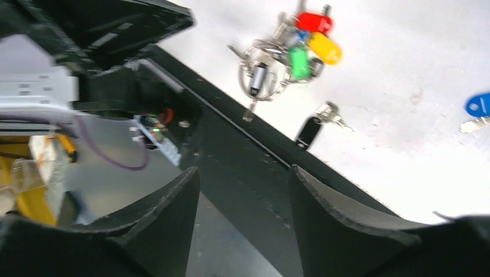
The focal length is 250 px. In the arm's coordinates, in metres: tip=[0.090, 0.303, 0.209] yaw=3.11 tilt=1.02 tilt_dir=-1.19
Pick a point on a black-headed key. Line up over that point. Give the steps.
Black-headed key: pixel (310, 130)
Spot straight below the gripper: (329, 157)
Gap right in the image ≈ -0.023 m
Gap up in the image ≈ 0.033 m
Image right, in the arm's axes = (cos(yaw), sin(yaw)) = (cos(3.11), sin(3.11)) = (-1.000, 0.032)
Image up, in the arm's axes = (-sin(yaw), cos(yaw)) = (-0.032, -1.000)
Move = gap right · image right + gap up · image up = -0.023 · (-1.000, 0.032) + 0.033 · (-0.032, -1.000) = (0.022, -0.034) m
Goal = tip + move = (0.090, 0.303) + (0.022, -0.034) = (0.112, 0.269) m
Distance to move = √(0.022² + (-0.034)²) = 0.040 m
Already lined up (within 0.02 m)? 0.040 ≥ 0.02, so no
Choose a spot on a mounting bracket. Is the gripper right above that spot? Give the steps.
Mounting bracket: pixel (40, 92)
Spot straight below the gripper: (329, 157)
Gap right in the image ≈ -0.348 m
Gap up in the image ≈ 0.091 m
Image right, in the arm's axes = (cos(yaw), sin(yaw)) = (cos(3.11), sin(3.11)) = (-1.000, 0.032)
Image up, in the arm's axes = (-sin(yaw), cos(yaw)) = (-0.032, -1.000)
Move = gap right · image right + gap up · image up = -0.348 · (-1.000, 0.032) + 0.091 · (-0.032, -1.000) = (0.345, -0.102) m
Goal = tip + move = (0.090, 0.303) + (0.345, -0.102) = (0.435, 0.201) m
Distance to move = √(0.345² + (-0.102)²) = 0.360 m
Lined up (within 0.02 m)? 0.360 ≥ 0.02, so no
